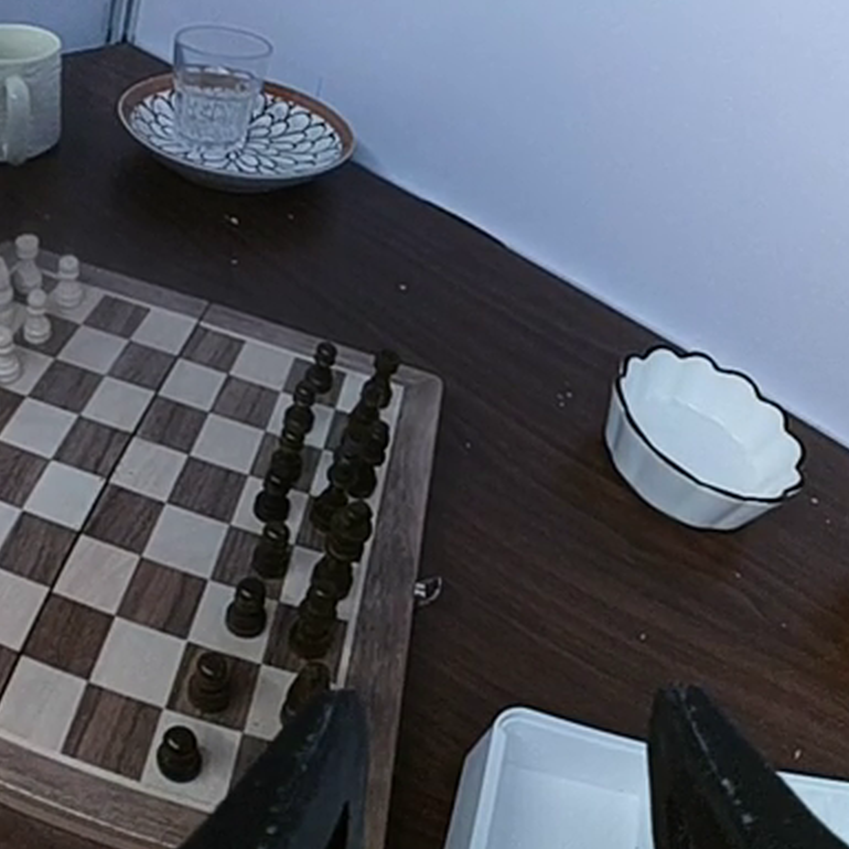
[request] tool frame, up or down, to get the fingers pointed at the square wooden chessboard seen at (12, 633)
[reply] The gripper should go down.
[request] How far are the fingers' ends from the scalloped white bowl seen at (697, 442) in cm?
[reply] About 43.0 centimeters straight-line.
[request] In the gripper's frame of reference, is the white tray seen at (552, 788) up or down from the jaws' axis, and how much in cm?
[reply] That's 19.9 centimeters down, gripper frame.
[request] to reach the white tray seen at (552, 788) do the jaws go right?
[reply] yes
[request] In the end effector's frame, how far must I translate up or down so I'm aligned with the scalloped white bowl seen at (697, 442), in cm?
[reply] It's 18.6 centimeters down.
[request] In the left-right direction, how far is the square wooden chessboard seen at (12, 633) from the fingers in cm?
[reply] It's 18.1 centimeters left.
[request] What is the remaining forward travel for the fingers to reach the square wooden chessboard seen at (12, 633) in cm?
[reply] Roughly 9.3 centimeters ahead of the tips.
